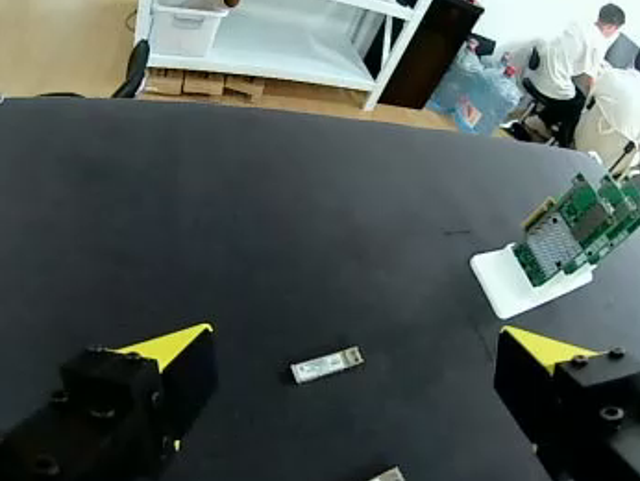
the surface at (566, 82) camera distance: 78 inches
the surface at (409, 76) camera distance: 74 inches
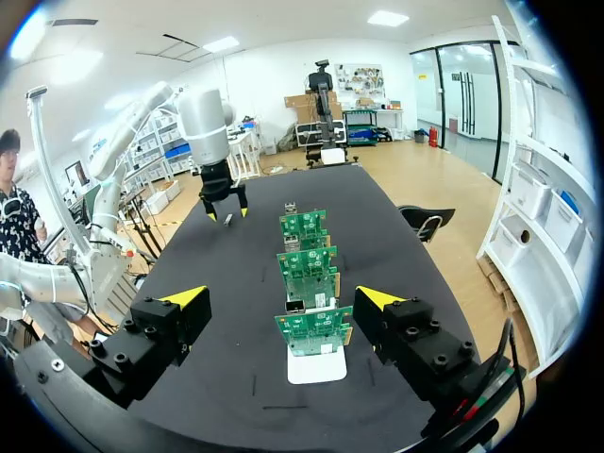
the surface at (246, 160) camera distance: 114 inches
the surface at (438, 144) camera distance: 121 inches
